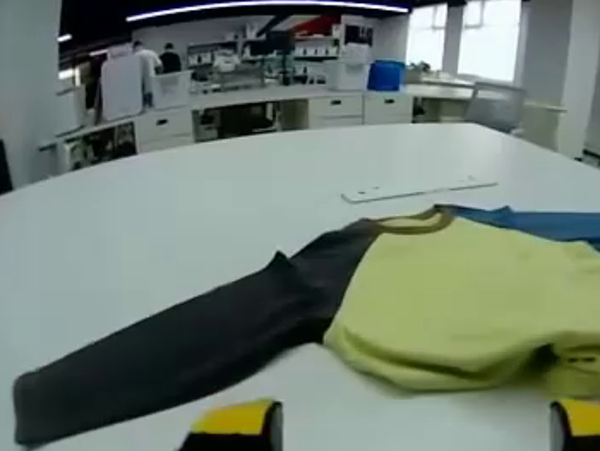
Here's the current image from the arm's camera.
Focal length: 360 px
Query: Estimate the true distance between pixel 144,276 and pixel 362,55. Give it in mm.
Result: about 2548 millimetres
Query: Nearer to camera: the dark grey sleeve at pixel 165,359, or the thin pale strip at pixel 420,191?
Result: the dark grey sleeve
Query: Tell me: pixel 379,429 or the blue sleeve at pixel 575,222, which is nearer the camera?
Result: pixel 379,429
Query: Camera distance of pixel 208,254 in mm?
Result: about 437 millimetres
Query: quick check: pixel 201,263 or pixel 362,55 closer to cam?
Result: pixel 201,263
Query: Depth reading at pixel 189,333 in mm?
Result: about 305 millimetres
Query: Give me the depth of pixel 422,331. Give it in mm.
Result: about 266 millimetres
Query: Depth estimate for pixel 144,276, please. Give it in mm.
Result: about 403 millimetres
